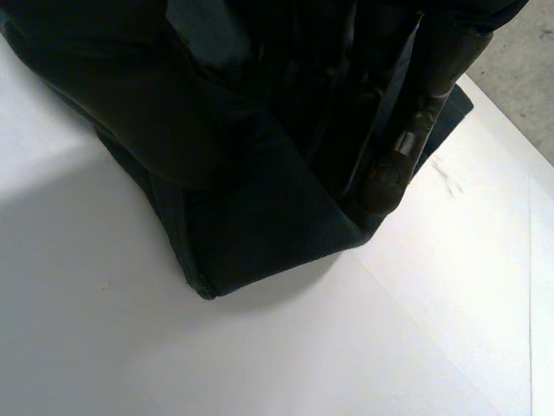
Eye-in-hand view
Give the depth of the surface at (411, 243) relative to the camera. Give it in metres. Roughly 0.208 m from the viewpoint.
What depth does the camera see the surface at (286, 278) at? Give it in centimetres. Close to 14.6 cm.
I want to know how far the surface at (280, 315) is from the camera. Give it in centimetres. I'd estimate 13.7 cm.
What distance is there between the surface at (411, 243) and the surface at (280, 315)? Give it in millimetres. Just about 110 mm.
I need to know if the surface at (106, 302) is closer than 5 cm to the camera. No.
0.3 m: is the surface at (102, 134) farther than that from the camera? No.
